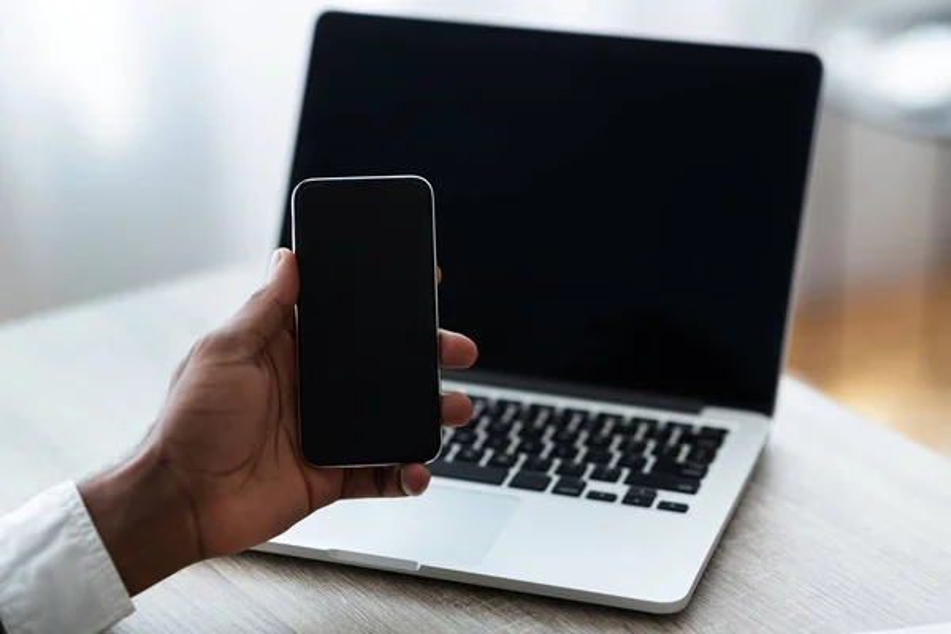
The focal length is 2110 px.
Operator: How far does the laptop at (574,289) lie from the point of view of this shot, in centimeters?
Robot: 123
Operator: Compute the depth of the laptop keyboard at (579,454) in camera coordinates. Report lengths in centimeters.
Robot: 113
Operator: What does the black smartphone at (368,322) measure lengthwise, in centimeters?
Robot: 14
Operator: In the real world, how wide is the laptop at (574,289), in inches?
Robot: 13
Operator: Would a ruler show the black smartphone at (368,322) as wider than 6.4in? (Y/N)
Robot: N
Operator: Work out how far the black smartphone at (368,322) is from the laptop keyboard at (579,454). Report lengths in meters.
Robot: 0.17
